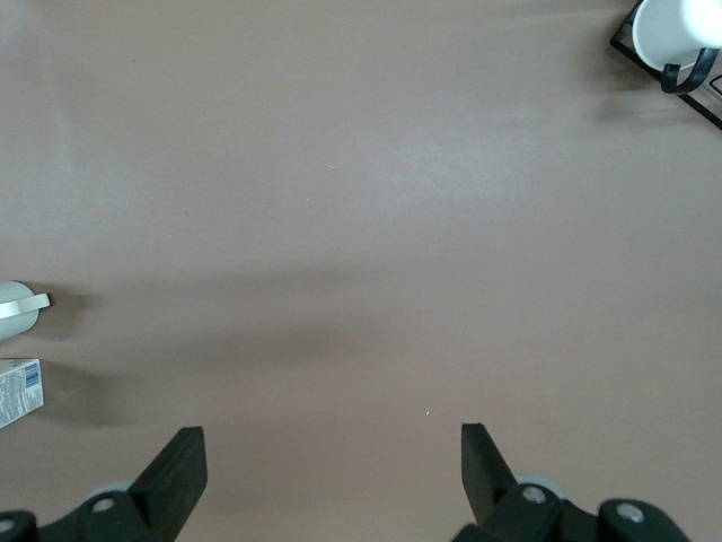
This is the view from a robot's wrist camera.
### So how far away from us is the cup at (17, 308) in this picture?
54.9 centimeters.

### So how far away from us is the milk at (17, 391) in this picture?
59.2 centimeters.

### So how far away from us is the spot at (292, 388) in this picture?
62.4 centimeters.

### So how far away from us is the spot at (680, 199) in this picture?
57.1 centimeters.

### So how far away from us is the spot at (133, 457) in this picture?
64.6 centimeters.

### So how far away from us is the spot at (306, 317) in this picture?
60.8 centimeters.

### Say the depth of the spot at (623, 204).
57.4 centimeters.

